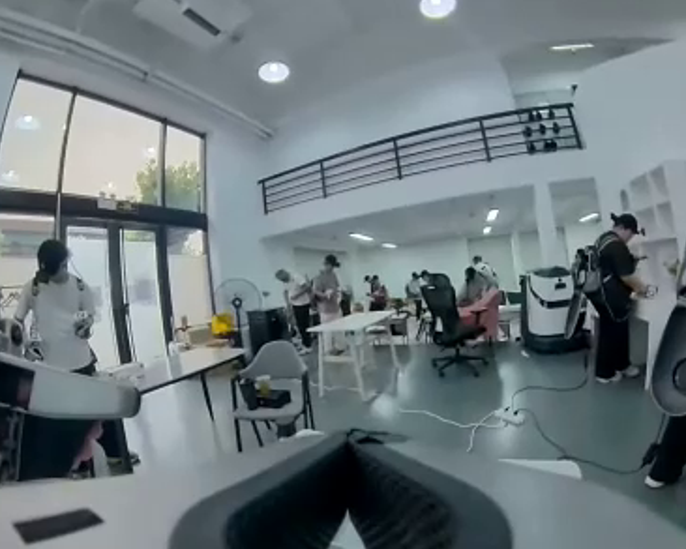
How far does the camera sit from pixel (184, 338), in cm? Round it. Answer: Roughly 411 centimetres
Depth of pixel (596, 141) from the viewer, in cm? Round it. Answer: Roughly 262 centimetres
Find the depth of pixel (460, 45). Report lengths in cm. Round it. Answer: Roughly 379 centimetres
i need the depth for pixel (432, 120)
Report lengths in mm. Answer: Roughly 4284 millimetres
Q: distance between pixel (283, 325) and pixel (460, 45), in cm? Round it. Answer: Roughly 555 centimetres
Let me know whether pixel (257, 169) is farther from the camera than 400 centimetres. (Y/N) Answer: Y
